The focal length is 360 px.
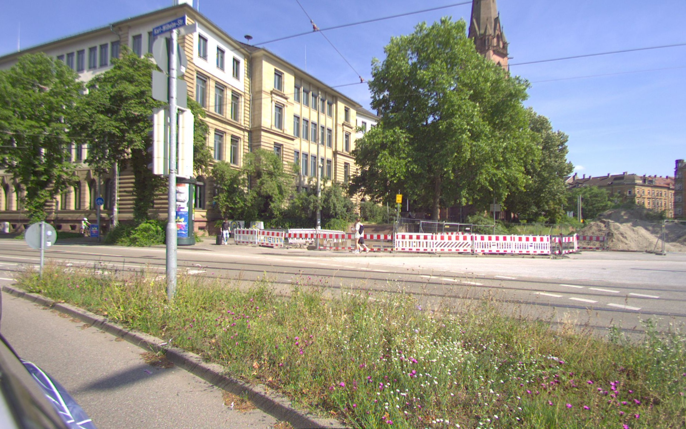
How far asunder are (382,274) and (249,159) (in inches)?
924

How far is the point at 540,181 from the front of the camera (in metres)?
39.3

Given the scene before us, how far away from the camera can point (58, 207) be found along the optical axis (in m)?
31.3

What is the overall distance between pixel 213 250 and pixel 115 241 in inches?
316

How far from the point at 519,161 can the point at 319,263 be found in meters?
25.9

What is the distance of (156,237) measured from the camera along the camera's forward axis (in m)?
23.4

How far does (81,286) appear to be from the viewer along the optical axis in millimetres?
5525

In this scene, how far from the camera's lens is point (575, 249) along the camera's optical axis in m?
22.9

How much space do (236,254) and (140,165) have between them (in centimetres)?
1033

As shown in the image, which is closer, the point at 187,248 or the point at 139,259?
the point at 139,259

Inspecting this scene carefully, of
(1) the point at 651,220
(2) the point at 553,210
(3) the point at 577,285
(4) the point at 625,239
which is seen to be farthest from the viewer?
(2) the point at 553,210

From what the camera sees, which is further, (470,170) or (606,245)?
(470,170)

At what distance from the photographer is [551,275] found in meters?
10.7

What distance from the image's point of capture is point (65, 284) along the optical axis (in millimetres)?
6234

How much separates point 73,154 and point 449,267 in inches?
1543

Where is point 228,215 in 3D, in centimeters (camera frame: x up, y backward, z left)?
(-22, -3297, 1005)

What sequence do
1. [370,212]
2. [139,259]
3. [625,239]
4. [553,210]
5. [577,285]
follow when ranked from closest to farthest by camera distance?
1. [577,285]
2. [139,259]
3. [625,239]
4. [370,212]
5. [553,210]

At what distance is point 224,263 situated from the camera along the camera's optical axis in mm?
13366

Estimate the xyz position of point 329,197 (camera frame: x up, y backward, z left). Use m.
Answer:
(1.25, -28.41, 0.61)

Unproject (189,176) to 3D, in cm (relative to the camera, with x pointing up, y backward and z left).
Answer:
(61, -608, 253)

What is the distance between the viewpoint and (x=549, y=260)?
56.5ft

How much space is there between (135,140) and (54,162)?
15.6m
